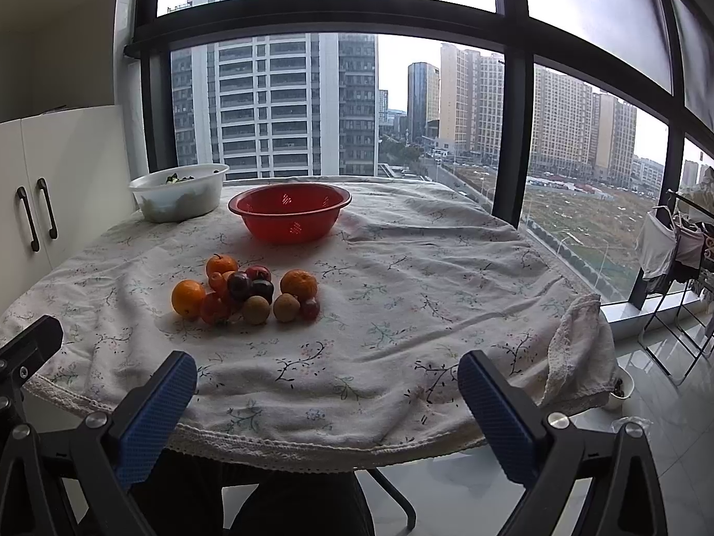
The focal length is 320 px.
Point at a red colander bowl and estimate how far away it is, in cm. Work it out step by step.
Position in the image: (291, 223)
Edges: (241, 216), (339, 210)
Size in pixels = sqrt((339 - 241)^2 + (216 - 210)^2) = 98 px
True size ≈ 14.5 cm
Depth = focal length * true size / size in pixels = 320 * 14.5 / 98 = 47.3 cm
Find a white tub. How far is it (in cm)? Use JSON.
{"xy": [165, 202], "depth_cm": 55.6}
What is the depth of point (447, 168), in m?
1.050
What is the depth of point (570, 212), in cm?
108.7
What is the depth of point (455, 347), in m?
0.263
